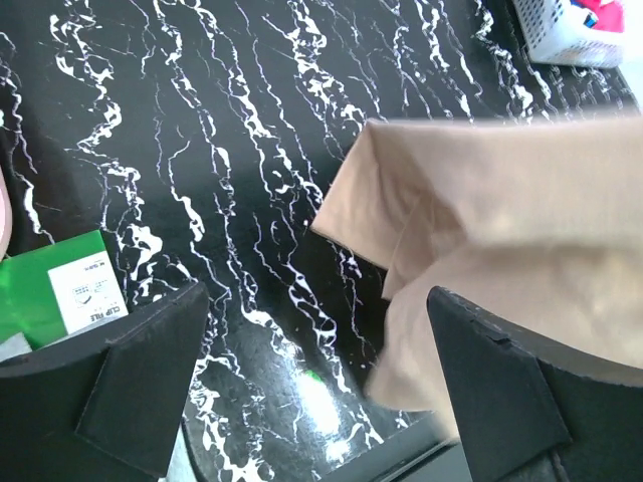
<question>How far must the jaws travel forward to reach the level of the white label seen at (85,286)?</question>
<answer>About 12.2 cm.</answer>
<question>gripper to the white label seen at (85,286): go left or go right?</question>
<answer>Left, I think.</answer>
